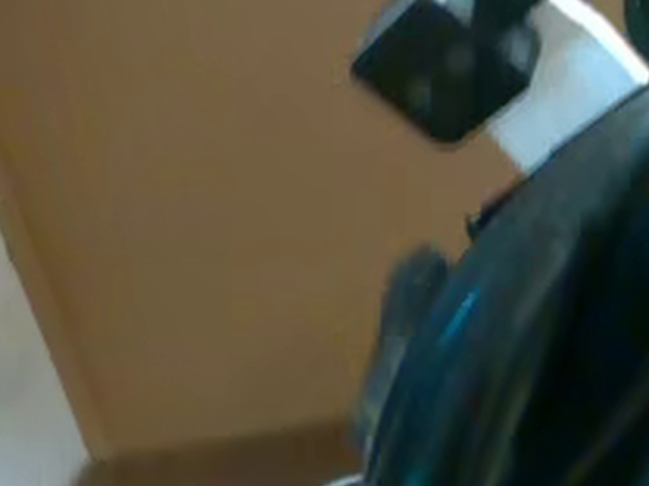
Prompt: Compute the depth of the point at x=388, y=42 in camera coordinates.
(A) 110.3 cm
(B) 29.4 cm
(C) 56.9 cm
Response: (B) 29.4 cm

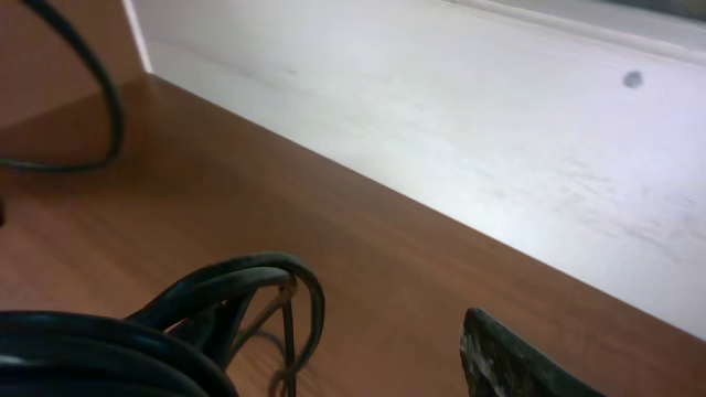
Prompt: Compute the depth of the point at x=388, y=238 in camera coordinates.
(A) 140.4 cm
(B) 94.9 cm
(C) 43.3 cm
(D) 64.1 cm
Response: (D) 64.1 cm

